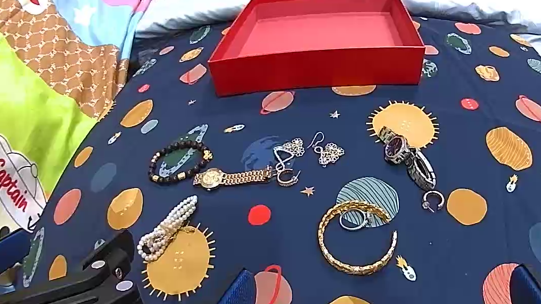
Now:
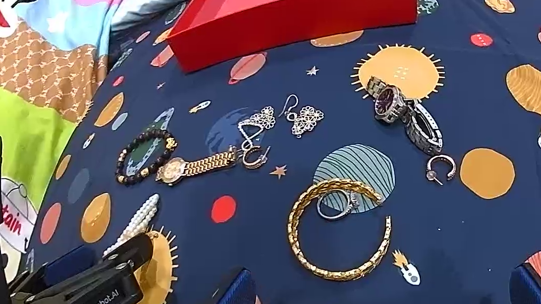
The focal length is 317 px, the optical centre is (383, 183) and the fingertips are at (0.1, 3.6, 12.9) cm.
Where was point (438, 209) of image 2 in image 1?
[430, 229]
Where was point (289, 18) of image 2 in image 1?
[315, 66]
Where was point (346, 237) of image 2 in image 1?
[362, 244]
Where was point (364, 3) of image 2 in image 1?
[378, 64]
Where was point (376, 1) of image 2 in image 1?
[388, 63]
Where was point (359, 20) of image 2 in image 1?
[373, 77]
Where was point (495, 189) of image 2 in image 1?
[472, 218]
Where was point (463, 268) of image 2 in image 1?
[447, 271]
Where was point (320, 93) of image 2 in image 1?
[341, 133]
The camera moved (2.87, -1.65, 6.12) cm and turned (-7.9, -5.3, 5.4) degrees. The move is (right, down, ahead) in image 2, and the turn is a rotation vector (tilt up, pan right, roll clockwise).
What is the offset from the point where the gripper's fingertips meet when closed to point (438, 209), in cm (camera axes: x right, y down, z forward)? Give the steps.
Match in image 1: (430, 229)
Lens distortion: small
Corrected for the turn = (430, 229) rotated by (7.9, 5.3, -5.4) degrees = (462, 179)
Parallax in y = 179 - 209 = -30 px
Pixels from centre = 179 - 183 = -4 px
Depth = (focal length * move down - pixels from centre * move ahead) / parallax = (317 * (-1.65) - (-4) * 6.12) / (-30) = (-523.05 - (-24.48)) / (-30) = -498.57 / (-30) = 16.6 cm
Right of the camera = (x - centre x) * depth / focal length = (438 - 383) * 16.6 / 317 = 2.9 cm
Down from the camera = (y - centre y) * depth / focal length = (209 - 183) * 16.6 / 317 = 1.4 cm
Offset = (right, down, depth) - fingertips = (2.9, 1.4, 16.6) - (0.1, 3.6, 12.9) = (2.8, -2.2, 3.7) cm
Would the fingertips close on that exact spot? no
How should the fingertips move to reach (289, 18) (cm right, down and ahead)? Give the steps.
Match in image 1: (315, 66)
Lens distortion: too large to triangulate
Depth by eye ~ 24.3 cm
Right of the camera ~ -8.3 cm
Down from the camera ~ -14.5 cm
Offset = (right, down, depth) - fingertips = (-8.3, -14.5, 24.3) - (0.1, 3.6, 12.9) = (-8.4, -18.1, 11.4) cm
Would the fingertips close on that exact spot? no
